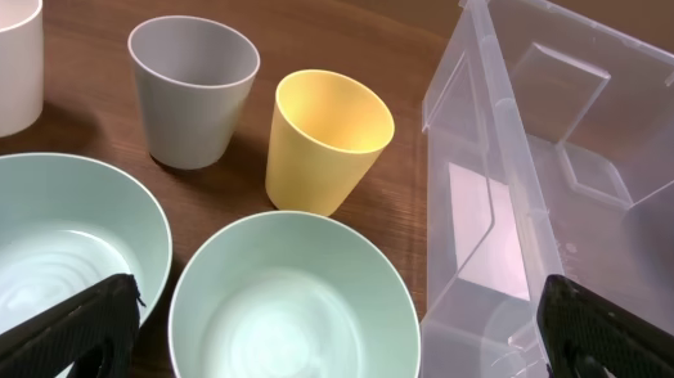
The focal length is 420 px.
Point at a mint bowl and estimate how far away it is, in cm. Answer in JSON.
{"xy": [293, 301], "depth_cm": 24.6}
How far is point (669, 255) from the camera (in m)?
0.39
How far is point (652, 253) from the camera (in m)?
0.39
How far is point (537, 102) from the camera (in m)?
0.45
